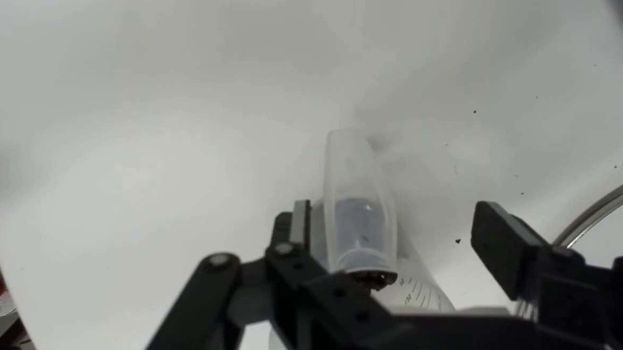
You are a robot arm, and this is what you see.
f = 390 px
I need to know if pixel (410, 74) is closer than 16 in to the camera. Yes.
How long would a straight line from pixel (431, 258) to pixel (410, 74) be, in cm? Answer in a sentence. The 3D distance between pixel (431, 258) and pixel (410, 74) comes to 12.3 cm.
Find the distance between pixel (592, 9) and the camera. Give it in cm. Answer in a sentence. In this image, the depth of pixel (592, 9) is roughly 20.1 cm.
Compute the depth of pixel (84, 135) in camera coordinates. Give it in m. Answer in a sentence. The z-distance from the camera to pixel (84, 135) is 0.218 m.
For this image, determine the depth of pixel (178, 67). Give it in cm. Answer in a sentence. Pixel (178, 67) has a depth from the camera of 20.6 cm.
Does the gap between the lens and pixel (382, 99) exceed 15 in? No.
